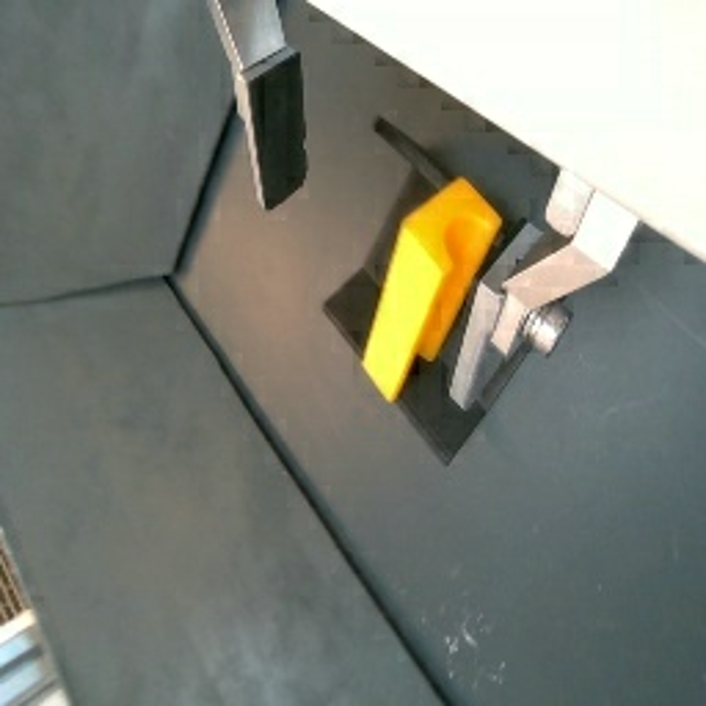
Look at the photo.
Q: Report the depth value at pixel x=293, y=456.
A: 383 mm
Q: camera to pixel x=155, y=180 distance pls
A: 393 mm
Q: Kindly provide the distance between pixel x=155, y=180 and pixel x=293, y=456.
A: 228 mm
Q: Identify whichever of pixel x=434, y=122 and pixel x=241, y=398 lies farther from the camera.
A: pixel x=241, y=398
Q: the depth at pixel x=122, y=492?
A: 368 mm
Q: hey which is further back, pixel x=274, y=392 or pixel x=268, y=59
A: pixel x=274, y=392
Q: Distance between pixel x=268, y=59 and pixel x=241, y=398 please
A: 296 mm
